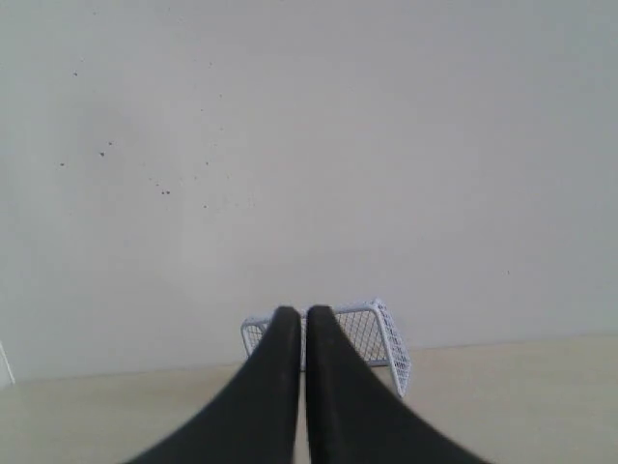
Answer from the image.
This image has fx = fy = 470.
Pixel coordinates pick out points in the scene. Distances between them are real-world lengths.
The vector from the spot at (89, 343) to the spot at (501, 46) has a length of 85.4cm.
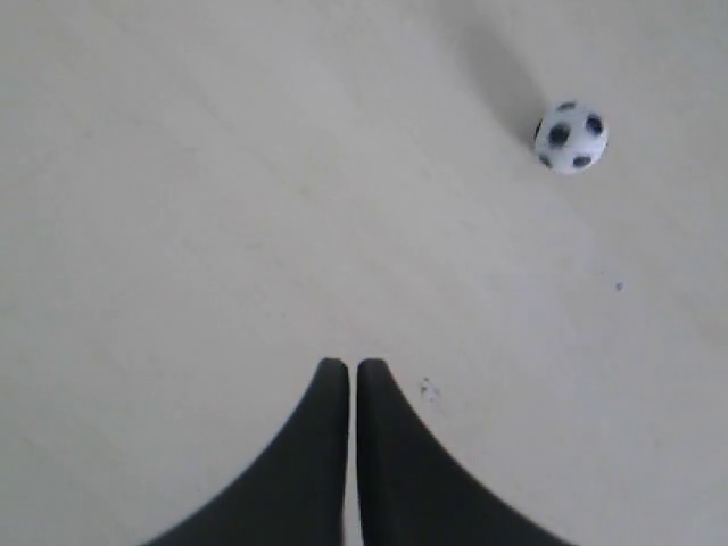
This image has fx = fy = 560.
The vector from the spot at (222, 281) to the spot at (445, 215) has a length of 11.9cm.
